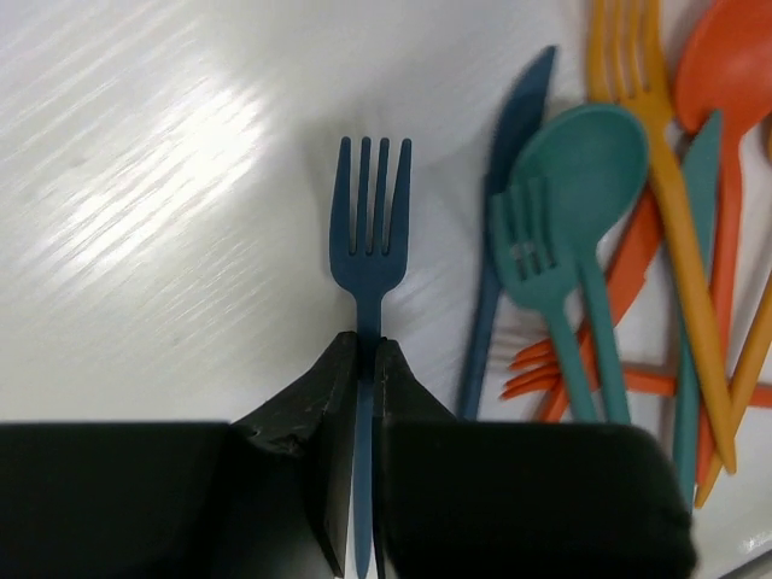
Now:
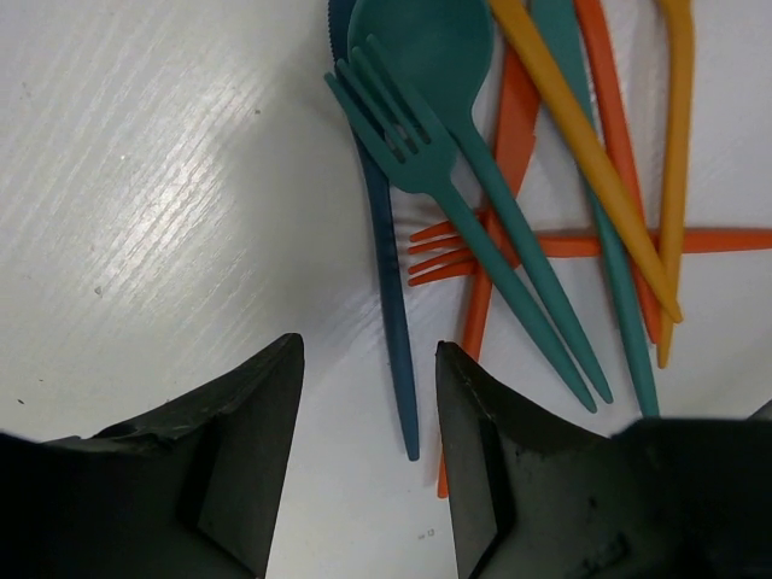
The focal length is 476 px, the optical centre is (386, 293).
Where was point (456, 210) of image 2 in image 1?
[560, 331]
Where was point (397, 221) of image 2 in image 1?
[496, 329]
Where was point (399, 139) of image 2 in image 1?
[528, 259]
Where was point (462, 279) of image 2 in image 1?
[540, 393]
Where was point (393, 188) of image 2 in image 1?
[502, 298]
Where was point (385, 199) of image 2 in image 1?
[491, 307]
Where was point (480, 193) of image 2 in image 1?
[582, 318]
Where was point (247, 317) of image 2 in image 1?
hidden
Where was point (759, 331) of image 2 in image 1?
out of view
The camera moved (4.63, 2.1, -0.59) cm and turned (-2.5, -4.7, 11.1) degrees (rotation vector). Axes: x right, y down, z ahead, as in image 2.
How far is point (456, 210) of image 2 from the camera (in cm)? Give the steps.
Same point in image 1: (560, 331)
Lens distortion: small
Without the rotation = (560, 331) rotated by (2.5, 4.7, -11.1) degrees = (608, 272)
Disparity in x = 608 − 456 = 152 px
Pixels from centre = 608 − 386 = 222 px
Depth = (focal length × move right − pixels from centre × move ahead) ÷ disparity = (476 × 4.63 − 222 × (-0.59)) ÷ 152 = (2203.88 − (-130.98)) ÷ 152 = 2334.86 ÷ 152 = 15.4 cm
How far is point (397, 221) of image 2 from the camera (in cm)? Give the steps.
Same point in image 1: (496, 329)
Lens distortion: small
Without the rotation = (496, 329) rotated by (2.5, 4.7, -11.1) degrees = (541, 283)
Disparity in x = 541 − 397 = 144 px
Pixels from centre = 541 − 386 = 155 px
Depth = (focal length × move right − pixels from centre × move ahead) ÷ disparity = (476 × 4.63 − 155 × (-0.59)) ÷ 144 = (2203.88 − (-91.45)) ÷ 144 = 2295.33 ÷ 144 = 15.9 cm
